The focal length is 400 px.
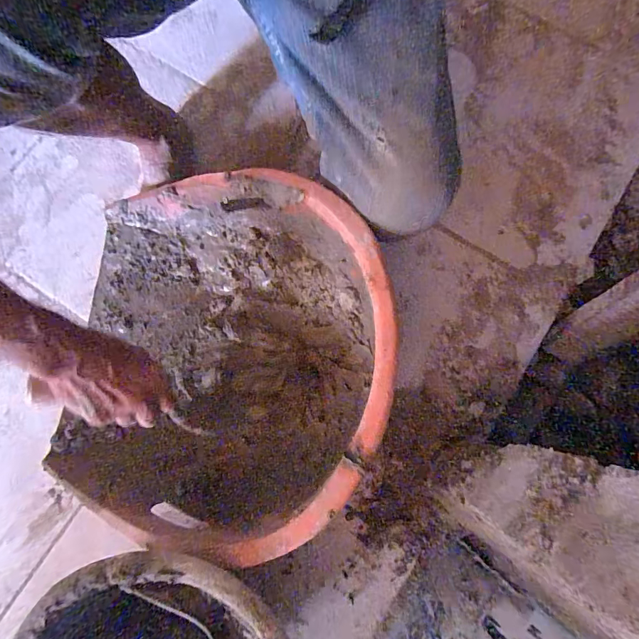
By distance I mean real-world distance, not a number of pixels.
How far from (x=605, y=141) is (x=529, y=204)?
0.581 feet

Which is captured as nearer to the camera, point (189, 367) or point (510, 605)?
point (510, 605)

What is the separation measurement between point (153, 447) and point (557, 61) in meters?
0.889

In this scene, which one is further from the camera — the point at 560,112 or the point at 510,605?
the point at 560,112

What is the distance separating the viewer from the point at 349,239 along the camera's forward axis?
43.4cm

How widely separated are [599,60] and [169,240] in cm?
77.2

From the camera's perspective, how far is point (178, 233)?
1.867 ft

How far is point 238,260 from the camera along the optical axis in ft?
1.856

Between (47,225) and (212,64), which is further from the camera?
(212,64)

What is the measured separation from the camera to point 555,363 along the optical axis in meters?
0.580

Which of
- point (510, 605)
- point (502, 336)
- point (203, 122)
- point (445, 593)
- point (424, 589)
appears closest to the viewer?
point (510, 605)

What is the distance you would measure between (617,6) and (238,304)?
2.698ft

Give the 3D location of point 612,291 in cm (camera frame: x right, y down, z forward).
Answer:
(39.0, -3.7, 53.0)

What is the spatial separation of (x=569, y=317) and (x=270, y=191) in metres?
0.460

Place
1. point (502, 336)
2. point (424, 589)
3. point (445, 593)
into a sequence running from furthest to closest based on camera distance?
point (502, 336), point (424, 589), point (445, 593)

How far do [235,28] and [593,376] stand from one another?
0.814 meters

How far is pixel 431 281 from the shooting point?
23.70 inches

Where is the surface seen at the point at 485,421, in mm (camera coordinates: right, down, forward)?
(226, 139, 541)

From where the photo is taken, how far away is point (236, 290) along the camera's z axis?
570mm

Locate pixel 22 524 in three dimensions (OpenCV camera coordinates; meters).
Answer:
(-0.395, 0.273, 0.530)

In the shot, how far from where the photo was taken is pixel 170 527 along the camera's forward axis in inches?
18.29

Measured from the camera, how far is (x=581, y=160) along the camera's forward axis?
2.114ft

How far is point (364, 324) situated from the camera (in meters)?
0.482
